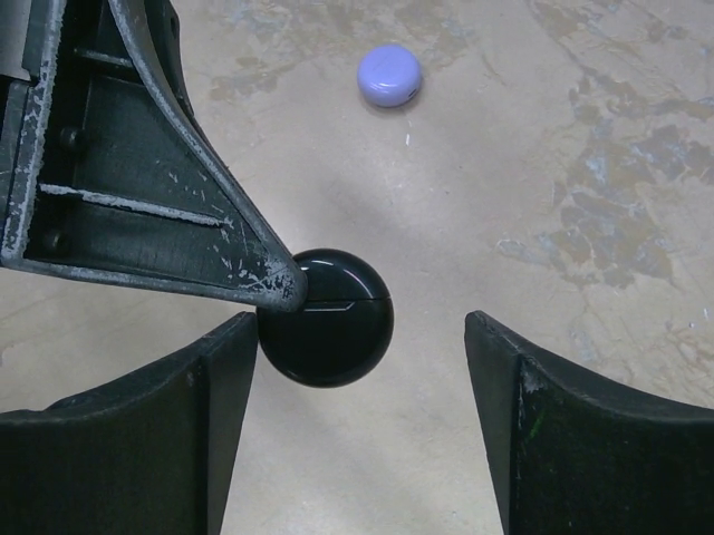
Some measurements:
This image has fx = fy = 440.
What is the distance between the camera and the spot at (520,264)? [millimetres]
=> 301
How far does the spot at (411,455) lie from the point of view of this shot? [millimetres]
=> 276
distance from the spot at (691,427) to the spot at (478,117)? [millimetres]
=> 323
The spot at (520,264) is how far from the spot at (411,431)? [millimetres]
=> 134
Check which of the spot at (411,431) and the spot at (691,427) is farther from the camera.
=> spot at (411,431)
What distance is there between the spot at (455,391) and the spot at (411,455)? [millimetres]
=> 49
